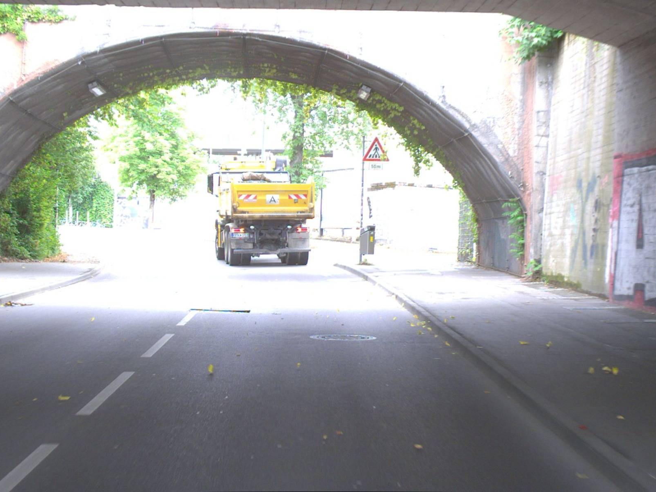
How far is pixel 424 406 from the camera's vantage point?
11769 mm

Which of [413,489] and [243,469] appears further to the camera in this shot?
[243,469]

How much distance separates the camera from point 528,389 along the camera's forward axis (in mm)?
12125

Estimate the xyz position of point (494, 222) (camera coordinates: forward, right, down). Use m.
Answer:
(40.18, 4.76, -0.67)

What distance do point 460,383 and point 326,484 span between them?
205 inches

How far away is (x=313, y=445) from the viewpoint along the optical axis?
31.8 feet

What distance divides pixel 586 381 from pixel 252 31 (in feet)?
67.4

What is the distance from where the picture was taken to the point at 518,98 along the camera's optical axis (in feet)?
105

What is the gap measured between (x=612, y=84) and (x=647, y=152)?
177 inches

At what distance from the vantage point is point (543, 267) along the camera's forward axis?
31367 millimetres

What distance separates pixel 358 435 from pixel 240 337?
7.96m

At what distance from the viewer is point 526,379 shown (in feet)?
42.0

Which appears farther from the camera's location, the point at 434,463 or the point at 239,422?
the point at 239,422

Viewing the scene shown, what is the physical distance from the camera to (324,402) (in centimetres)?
1185

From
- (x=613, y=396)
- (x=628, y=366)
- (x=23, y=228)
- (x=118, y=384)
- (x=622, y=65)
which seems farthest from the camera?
(x=23, y=228)

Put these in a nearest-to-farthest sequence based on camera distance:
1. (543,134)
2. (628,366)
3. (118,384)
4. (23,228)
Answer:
1. (118,384)
2. (628,366)
3. (543,134)
4. (23,228)

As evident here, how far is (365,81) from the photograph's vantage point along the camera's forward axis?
35820mm

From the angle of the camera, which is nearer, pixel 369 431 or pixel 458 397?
pixel 369 431

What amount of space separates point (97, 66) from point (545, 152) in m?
10.6

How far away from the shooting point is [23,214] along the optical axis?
42.7 m

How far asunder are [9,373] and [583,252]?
54.5 ft

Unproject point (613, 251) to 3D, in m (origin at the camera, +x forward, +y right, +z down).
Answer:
(25.33, 5.15, 0.11)

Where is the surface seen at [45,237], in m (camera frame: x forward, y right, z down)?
(42.57, -8.58, -0.25)
